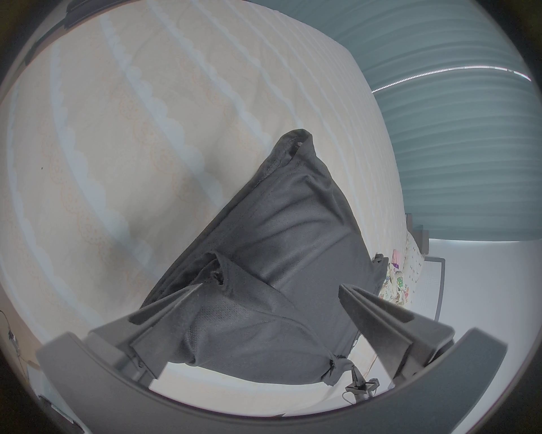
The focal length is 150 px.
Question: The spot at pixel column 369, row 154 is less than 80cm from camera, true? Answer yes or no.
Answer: yes

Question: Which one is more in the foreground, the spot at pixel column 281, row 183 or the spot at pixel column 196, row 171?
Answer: the spot at pixel column 196, row 171

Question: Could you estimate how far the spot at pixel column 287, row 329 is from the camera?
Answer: 15.9cm

